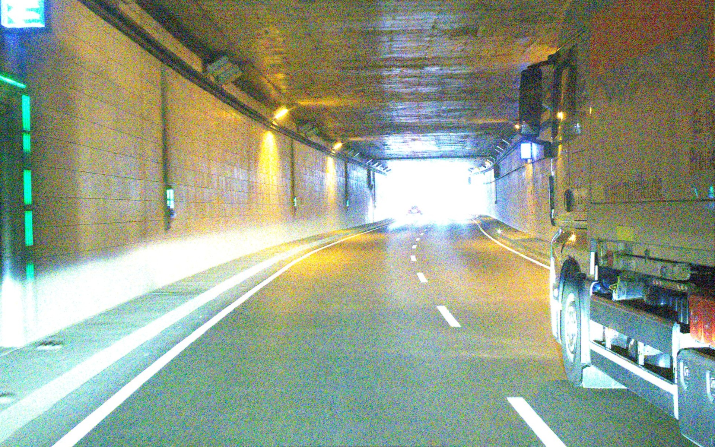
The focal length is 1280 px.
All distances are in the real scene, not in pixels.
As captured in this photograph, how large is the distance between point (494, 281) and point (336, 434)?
16.5 m

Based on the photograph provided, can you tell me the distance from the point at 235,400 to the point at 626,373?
9.77 feet

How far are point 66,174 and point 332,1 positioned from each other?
7.48m

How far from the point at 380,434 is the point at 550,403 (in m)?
1.76

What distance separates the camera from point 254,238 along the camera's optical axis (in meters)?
32.4

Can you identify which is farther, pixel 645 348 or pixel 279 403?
pixel 279 403

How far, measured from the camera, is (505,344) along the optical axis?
1379 cm

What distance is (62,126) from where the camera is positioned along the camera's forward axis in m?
13.1

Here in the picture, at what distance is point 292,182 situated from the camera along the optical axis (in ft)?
139

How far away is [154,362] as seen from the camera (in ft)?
39.4

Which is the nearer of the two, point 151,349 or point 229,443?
point 229,443

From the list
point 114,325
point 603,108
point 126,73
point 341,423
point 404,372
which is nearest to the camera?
point 341,423

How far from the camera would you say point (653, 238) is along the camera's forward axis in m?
7.90

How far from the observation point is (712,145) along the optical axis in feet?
21.8

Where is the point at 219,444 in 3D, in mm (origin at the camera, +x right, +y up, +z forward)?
(-850, -1407, 8003)

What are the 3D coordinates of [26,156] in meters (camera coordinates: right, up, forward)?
(-3.12, 0.59, 12.13)

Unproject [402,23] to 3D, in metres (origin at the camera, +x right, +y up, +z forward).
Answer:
(0.82, 3.36, 22.10)

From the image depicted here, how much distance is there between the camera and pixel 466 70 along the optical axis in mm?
30831

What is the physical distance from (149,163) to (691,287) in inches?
464

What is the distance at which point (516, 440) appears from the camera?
818 centimetres

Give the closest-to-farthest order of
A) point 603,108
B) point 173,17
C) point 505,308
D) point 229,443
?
point 229,443 < point 603,108 < point 505,308 < point 173,17

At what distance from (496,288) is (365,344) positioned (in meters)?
9.17

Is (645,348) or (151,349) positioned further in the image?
(151,349)
